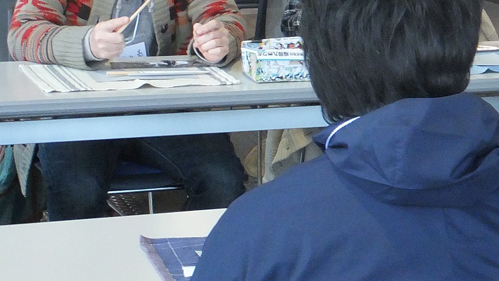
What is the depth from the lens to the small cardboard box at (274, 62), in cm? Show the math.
Opposite edges: (241, 61), (304, 57)
Actual size across the line of sight ≈ 14.4 cm
Apparent size = √((304 - 241)² + (61 - 57)²) = 63 px
Focal length ≈ 1360 px
Distance = focal length · actual size / apparent size = 1360 · 14.4 / 63 = 310.9 cm
